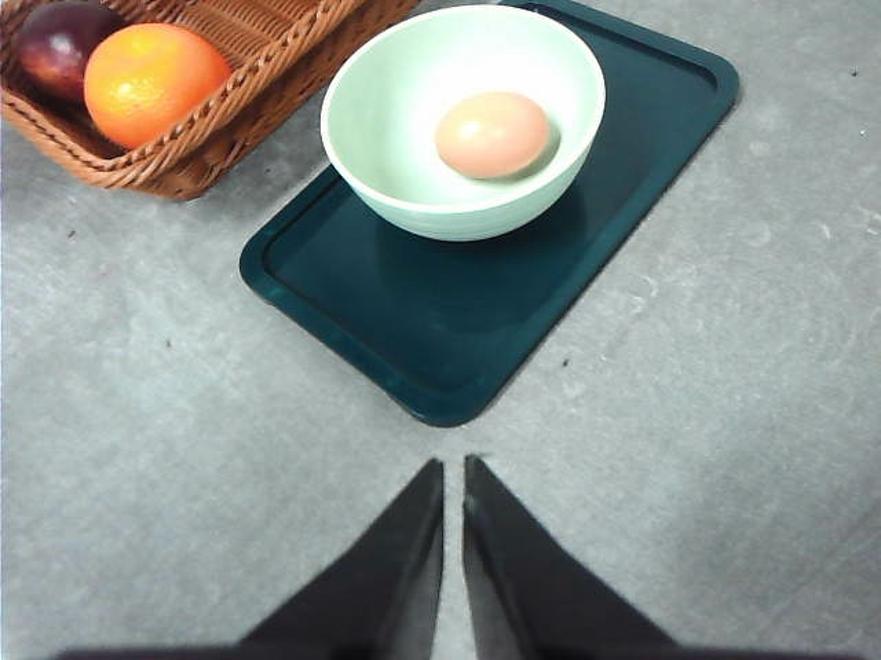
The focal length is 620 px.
For my lab report, what is the width of the egg? Report lengths in mm. Reply in plain English. Answer: Edge to edge, the egg spans 58 millimeters.
What's the depth of the basket in this frame? Report lengths in mm. Reply in plain English. Answer: The camera is separated from the basket by 333 millimeters.
What distance separates the tray at (438, 319) from the camera? Report lengths in mm. Reply in plain English. Answer: The distance from the camera to the tray at (438, 319) comes out to 310 millimeters.
Estimate how far the tray at (438, 319) lies from the egg at (493, 134) in the physical scene. Report lengths in mm. Reply in plain English. Answer: In the real scene, the egg at (493, 134) and the tray at (438, 319) are separated by 97 millimeters, point to point.
